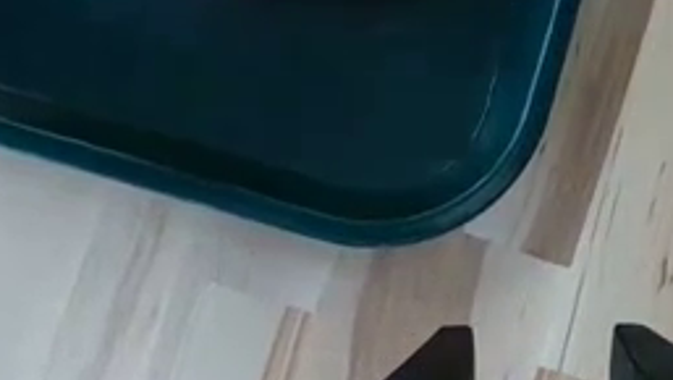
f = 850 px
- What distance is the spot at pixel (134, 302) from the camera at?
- about 331 mm
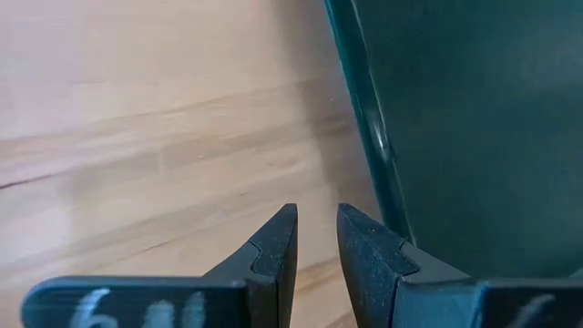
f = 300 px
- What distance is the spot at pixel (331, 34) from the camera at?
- about 124 mm
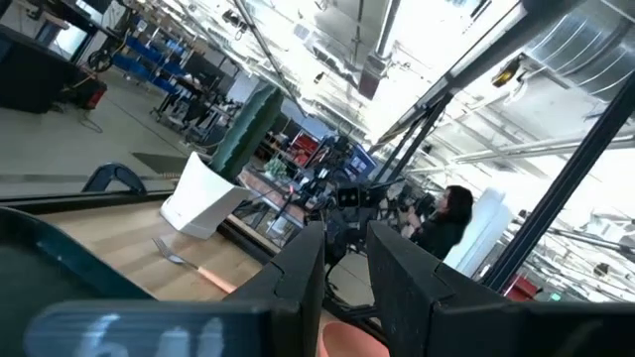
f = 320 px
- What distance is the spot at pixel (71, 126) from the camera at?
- about 3380 mm
